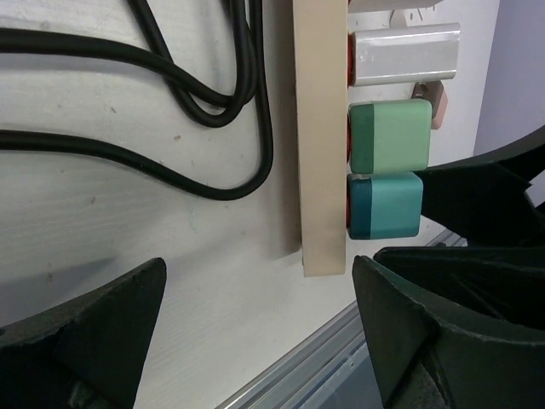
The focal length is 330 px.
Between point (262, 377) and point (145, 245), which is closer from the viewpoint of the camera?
point (145, 245)

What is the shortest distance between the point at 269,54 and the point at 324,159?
2.81 inches

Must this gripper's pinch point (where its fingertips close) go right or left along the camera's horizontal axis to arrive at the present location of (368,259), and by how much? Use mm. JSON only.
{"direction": "right", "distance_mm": 46}

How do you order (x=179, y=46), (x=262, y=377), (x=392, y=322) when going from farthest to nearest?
(x=262, y=377)
(x=179, y=46)
(x=392, y=322)

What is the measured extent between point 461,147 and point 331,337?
0.405 meters

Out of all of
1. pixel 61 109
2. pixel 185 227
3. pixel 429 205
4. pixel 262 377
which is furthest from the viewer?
pixel 262 377

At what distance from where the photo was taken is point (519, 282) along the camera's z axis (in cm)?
15.0

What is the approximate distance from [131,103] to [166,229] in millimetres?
63

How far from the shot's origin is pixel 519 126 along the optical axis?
1.985ft

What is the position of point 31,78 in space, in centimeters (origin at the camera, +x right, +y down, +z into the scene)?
(-8.9, -4.6, 11.8)

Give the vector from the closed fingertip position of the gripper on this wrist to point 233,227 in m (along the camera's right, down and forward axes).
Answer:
(-0.019, -0.012, 0.058)

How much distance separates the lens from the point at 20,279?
0.128 meters

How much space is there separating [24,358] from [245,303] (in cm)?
17.3

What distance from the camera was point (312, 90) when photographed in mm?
182

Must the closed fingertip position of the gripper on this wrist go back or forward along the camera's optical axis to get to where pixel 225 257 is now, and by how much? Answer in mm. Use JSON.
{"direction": "forward", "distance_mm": 58}

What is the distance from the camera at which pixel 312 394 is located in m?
0.324

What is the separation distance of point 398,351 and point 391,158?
0.132 meters

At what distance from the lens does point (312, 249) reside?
0.216m

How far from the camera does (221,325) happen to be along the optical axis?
8.52 inches

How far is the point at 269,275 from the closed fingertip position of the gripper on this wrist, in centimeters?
9.7

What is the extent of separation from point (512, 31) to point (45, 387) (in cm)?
77.5

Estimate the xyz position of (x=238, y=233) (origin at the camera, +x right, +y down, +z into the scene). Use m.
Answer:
(-0.025, 0.016, 0.210)

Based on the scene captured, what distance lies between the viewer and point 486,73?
58.1cm

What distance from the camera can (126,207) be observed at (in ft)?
0.505

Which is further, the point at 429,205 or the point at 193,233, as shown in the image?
the point at 429,205

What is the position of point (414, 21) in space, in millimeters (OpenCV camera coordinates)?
(123, -168, 297)

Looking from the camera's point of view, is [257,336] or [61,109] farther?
[257,336]
